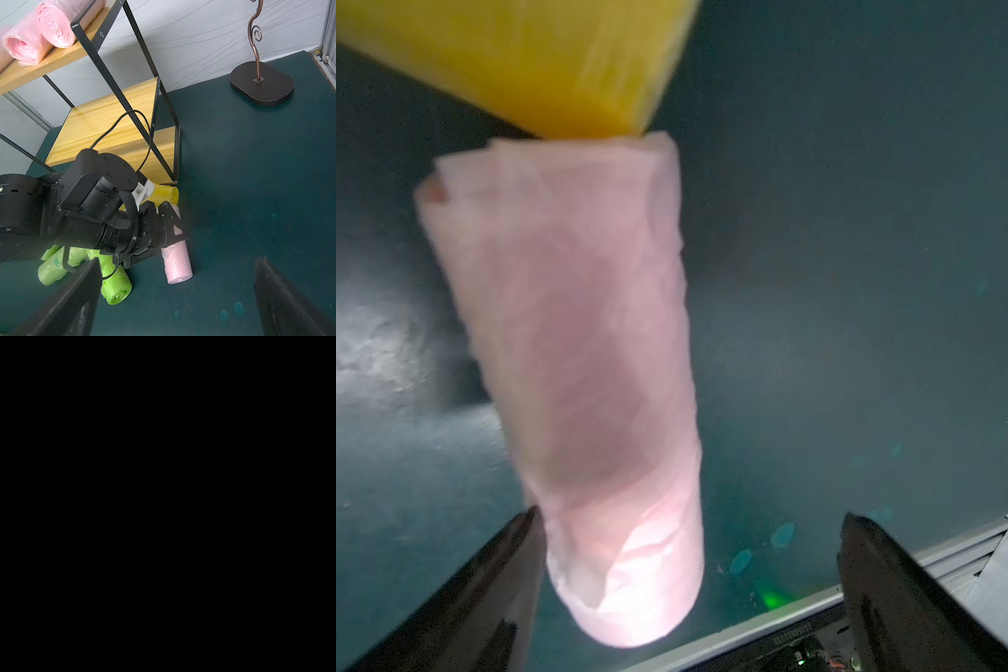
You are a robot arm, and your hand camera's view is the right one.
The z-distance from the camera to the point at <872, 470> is 9 inches.
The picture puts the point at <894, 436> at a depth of 9 inches.
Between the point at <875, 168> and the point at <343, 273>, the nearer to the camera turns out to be the point at <343, 273>.
